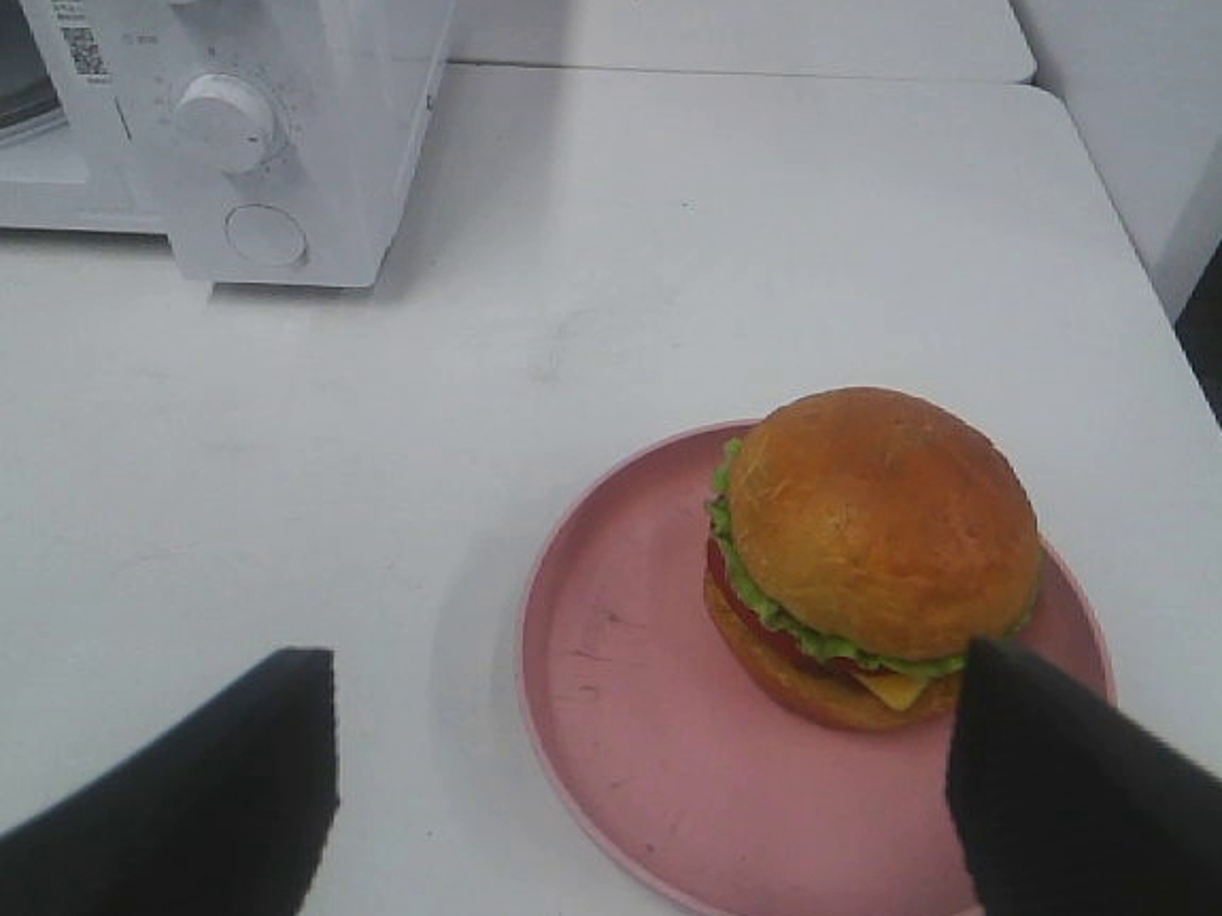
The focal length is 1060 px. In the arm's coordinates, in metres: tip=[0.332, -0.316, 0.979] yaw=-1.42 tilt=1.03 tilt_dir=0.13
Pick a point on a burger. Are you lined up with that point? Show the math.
Burger: pixel (874, 549)
Where the gripper would land if it went straight down: below the picture
Gap right in the picture ≈ 0.079 m
Gap up in the picture ≈ 0.121 m
Picture right, in the arm's axes = (cos(yaw), sin(yaw)) = (cos(-1.42), sin(-1.42)) = (0.150, -0.989)
Picture up, in the arm's axes = (-sin(yaw), cos(yaw)) = (0.989, 0.150)
Move = gap right × picture right + gap up × picture up = 0.079 × (0.150, -0.989) + 0.121 × (0.989, 0.150) = (0.132, -0.060) m
Goal = tip + move = (0.332, -0.316) + (0.132, -0.060) = (0.464, -0.376) m
Distance to move = √(0.132² + (-0.060)²) = 0.145 m
Lined up (within 0.02 m)? 0.145 ≥ 0.02, so no
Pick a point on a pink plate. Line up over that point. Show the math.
Pink plate: pixel (647, 723)
Where the gripper would land if it went straight down: below the picture
Gap right in the picture ≈ 0.015 m
Gap up in the picture ≈ 0.105 m
Picture right, in the arm's axes = (cos(yaw), sin(yaw)) = (cos(-1.42), sin(-1.42)) = (0.150, -0.989)
Picture up, in the arm's axes = (-sin(yaw), cos(yaw)) = (0.989, 0.150)
Move = gap right × picture right + gap up × picture up = 0.015 × (0.150, -0.989) + 0.105 × (0.989, 0.150) = (0.106, 0.001) m
Goal = tip + move = (0.332, -0.316) + (0.106, 0.001) = (0.438, -0.315) m
Distance to move = √(0.106² + 0.001²) = 0.106 m
Lined up already (within 0.02 m)? 0.106 ≥ 0.02, so no
